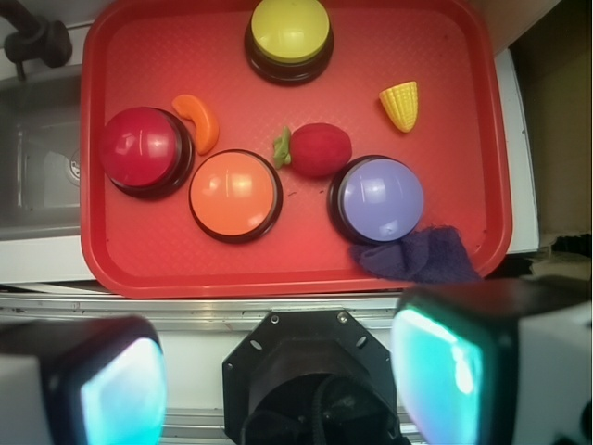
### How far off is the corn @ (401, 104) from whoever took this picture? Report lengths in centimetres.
The camera is 27.7 cm from the corn @ (401, 104).

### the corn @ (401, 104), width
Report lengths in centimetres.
Somewhere near 3.0 cm.

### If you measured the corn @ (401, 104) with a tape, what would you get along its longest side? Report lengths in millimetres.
Best guess, 42 mm.

